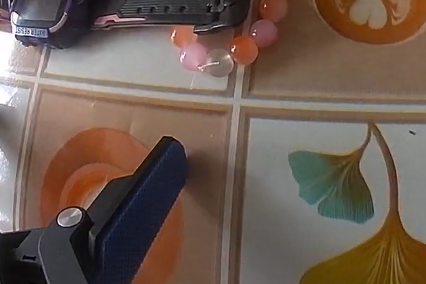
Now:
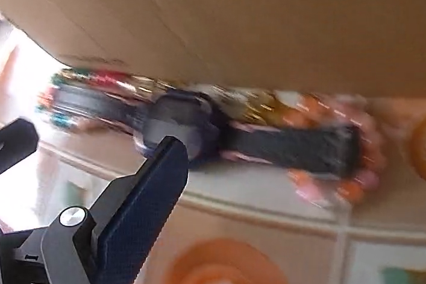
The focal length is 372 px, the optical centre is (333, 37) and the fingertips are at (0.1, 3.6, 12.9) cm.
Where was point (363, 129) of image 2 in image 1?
out of view
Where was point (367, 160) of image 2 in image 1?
[262, 6]
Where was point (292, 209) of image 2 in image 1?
[175, 81]
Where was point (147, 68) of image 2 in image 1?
out of view
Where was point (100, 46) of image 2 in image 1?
out of view
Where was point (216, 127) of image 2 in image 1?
out of view
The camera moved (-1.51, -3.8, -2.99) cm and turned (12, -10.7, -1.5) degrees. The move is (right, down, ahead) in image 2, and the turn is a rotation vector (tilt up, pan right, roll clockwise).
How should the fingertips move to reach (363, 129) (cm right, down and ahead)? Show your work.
Match in image 1: out of view, so can't triangulate
Depth by eye: about 16.6 cm
Right of the camera = (x - centre x) * depth / focal length = (363 - 333) * 16.6 / 372 = 1.3 cm
Down from the camera = (y - centre y) * depth / focal length = (129 - 37) * 16.6 / 372 = 4.1 cm
From the fingertips = (right, down, depth) - fingertips = (1.3, 4.1, 16.6) - (0.1, 3.6, 12.9) = (1.2, 0.5, 3.7) cm
Between the fingers? no
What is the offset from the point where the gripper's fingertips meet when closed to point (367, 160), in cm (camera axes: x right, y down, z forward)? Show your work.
Match in image 1: (262, 6)
Lens distortion: small
Without the rotation = (262, 6) rotated by (-12, 10.7, 1.5) degrees = (332, 83)
Shift in y = 83 - 160 = -77 px
Pixels from centre = 83 - 37 = 46 px
Depth = (focal length * move down - pixels from centre * move ahead) / shift = (372 * (-3.8) - 46 * (-2.99)) / (-77) = (-1413.6 - (-137.54)) / (-77) = -1276.06 / (-77) = 16.6 cm
Right of the camera: about 1.5 cm
Down from the camera: about 5.7 cm
From the fingertips = (right, down, depth) - fingertips = (1.5, 5.7, 16.6) - (0.1, 3.6, 12.9) = (1.4, 2.1, 3.7) cm
Between the fingers? no
